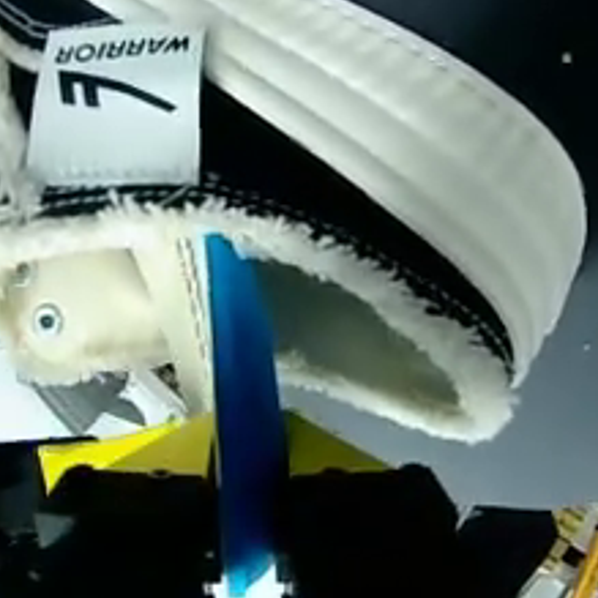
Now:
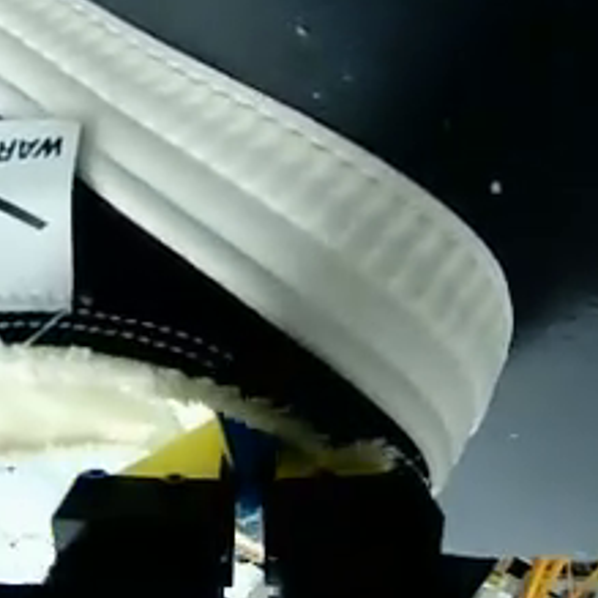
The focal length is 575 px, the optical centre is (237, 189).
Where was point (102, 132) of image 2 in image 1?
[223, 36]
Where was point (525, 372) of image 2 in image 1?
[595, 282]
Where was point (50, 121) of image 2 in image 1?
[175, 25]
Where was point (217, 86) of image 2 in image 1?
[325, 1]
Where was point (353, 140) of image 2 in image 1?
[447, 50]
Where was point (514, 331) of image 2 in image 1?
[591, 244]
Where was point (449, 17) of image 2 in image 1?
out of view
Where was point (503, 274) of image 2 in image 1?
[581, 182]
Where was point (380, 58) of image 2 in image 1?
out of view
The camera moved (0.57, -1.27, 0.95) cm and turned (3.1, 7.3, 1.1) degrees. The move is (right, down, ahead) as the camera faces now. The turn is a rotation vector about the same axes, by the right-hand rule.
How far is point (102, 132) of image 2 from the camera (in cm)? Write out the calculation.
Same point in image 1: (223, 36)
Lens distortion: small
Corrected for the turn = (223, 36) rotated by (-3.1, -7.3, -1.1) degrees = (147, 68)
Shift in y = 68 - 132 = -64 px
Pixels from centre = 68 - 189 = -121 px
Depth = (focal length * move down - pixels from centre * move ahead) / shift = (575 * (-1.27) - (-121) * 0.95) / (-64) = (-730.25 - (-114.95)) / (-64) = -615.3 / (-64) = 9.6 cm
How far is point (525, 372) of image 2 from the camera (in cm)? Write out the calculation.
Same point in image 1: (595, 282)
Lens distortion: too large to triangulate
Estimated depth ≈ 11.3 cm
